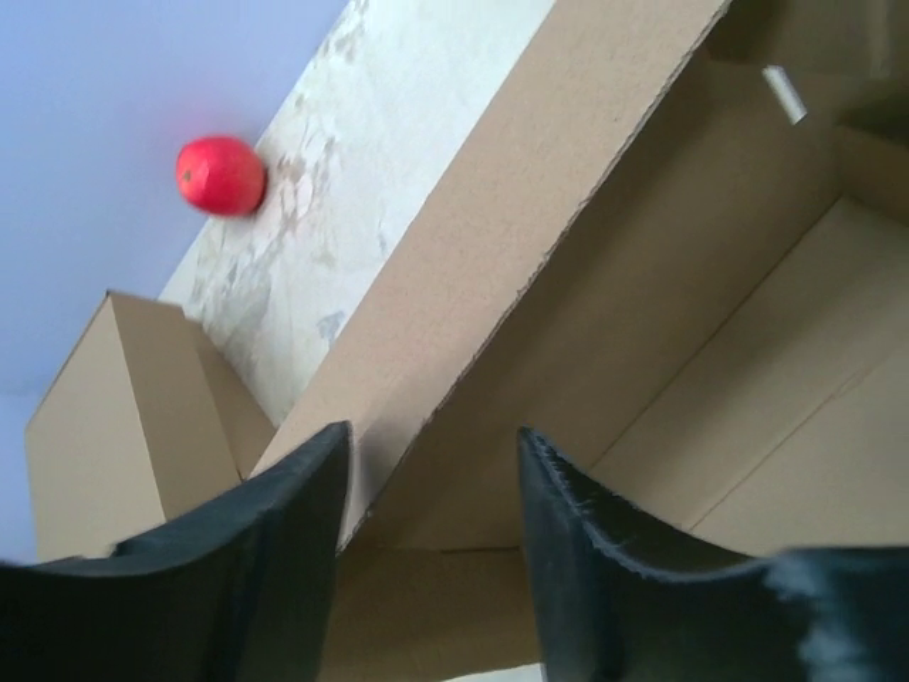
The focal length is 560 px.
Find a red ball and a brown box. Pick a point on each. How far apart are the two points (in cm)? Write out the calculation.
Red ball: pixel (219, 169), depth ≈ 50.0 cm
Brown box: pixel (134, 441), depth ≈ 37.0 cm
Offset in the image plane ≈ 22.4 cm
Depth offset = 50.0 - 37.0 = 13.0 cm
Total distance = √(offset in the image plane² + depth offset²) = √(22.4² + 13.0²) = 25.9 cm
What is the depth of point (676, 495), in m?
0.282
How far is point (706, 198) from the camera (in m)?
0.206
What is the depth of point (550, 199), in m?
0.133
